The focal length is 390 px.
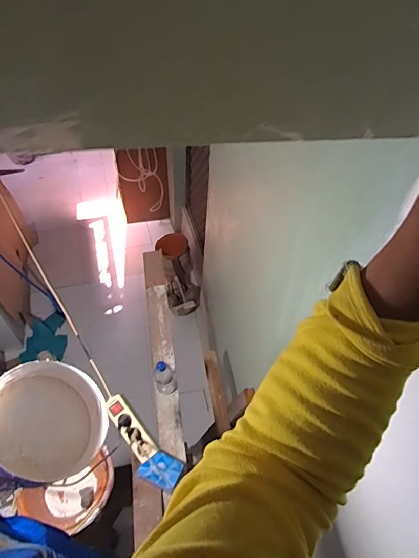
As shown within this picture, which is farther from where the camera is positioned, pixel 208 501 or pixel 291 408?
pixel 291 408

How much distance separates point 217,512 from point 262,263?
241.0 cm

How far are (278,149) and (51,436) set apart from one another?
7.494ft

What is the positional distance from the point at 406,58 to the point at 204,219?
8.649ft

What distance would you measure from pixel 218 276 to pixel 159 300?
108.8 cm

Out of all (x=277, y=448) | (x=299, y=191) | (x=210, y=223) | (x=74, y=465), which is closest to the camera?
(x=277, y=448)

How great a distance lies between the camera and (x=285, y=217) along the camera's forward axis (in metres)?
2.536

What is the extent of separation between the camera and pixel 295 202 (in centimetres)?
252.4

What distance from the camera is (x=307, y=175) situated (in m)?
2.453

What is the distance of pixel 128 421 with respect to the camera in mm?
1060

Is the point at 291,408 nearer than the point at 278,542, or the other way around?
the point at 278,542

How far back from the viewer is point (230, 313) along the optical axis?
2.676 m

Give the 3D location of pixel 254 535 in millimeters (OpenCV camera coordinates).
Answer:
(28, 157, 240)

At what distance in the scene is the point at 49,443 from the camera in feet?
2.097

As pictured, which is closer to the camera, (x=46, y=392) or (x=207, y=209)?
(x=46, y=392)

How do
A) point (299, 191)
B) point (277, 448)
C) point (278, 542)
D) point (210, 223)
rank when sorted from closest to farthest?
point (278, 542) → point (277, 448) → point (299, 191) → point (210, 223)

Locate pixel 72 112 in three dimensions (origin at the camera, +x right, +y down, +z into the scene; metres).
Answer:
(-0.101, -0.123, 0.289)

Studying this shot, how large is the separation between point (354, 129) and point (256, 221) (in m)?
2.334

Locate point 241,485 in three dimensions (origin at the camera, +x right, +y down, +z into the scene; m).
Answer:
(0.022, 0.139, 0.264)

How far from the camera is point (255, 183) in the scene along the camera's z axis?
264.7cm

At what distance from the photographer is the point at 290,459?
0.933 ft

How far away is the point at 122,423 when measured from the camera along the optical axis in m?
1.048

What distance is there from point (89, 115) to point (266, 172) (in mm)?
2421
